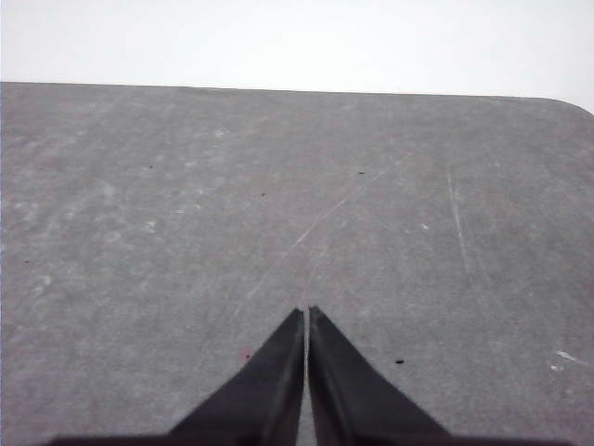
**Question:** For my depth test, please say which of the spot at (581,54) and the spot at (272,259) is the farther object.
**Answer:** spot at (581,54)

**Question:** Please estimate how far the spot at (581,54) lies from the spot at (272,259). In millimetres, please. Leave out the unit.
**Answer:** 638

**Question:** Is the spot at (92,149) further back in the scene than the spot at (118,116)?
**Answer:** No

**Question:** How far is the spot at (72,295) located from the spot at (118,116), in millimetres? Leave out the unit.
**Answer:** 351

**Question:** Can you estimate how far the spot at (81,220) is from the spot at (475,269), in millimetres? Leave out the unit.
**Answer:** 328

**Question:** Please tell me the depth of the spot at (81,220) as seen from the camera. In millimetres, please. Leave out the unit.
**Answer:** 362

